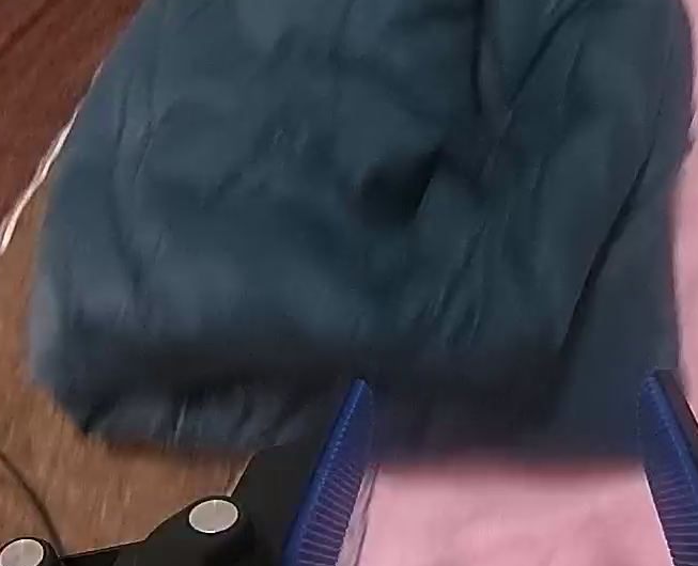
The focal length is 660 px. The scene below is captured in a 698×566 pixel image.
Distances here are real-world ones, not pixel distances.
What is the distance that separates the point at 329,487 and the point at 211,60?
18.9cm

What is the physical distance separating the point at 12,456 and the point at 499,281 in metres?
0.339

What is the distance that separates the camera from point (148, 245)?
8.72 inches

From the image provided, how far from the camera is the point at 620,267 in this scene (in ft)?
0.649

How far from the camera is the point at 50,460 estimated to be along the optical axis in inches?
13.76

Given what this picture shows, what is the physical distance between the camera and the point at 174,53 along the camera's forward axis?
258 millimetres

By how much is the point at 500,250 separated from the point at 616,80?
78 millimetres

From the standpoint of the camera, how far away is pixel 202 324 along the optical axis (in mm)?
200

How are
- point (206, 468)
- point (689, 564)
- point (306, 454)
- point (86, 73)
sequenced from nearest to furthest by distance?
point (689, 564) < point (306, 454) < point (206, 468) < point (86, 73)

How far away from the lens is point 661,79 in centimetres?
20.8

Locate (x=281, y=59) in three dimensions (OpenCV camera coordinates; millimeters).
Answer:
(-25, -76, 217)

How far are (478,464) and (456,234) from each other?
0.387 ft

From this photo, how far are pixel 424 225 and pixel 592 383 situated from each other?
75 mm

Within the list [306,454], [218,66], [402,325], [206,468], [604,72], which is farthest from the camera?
[206,468]

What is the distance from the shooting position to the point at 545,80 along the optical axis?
21.1cm

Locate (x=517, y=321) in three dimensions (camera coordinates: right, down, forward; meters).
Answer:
(0.041, 0.010, 0.158)

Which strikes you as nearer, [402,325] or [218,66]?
[402,325]

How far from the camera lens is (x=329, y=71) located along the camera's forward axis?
20.6 centimetres

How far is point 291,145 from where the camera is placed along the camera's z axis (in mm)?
205

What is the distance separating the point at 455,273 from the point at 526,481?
4.49 inches

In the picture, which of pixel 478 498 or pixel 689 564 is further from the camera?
pixel 478 498

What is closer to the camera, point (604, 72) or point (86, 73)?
point (604, 72)

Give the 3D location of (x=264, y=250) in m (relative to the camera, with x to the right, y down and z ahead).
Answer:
(-0.025, -0.009, 0.192)
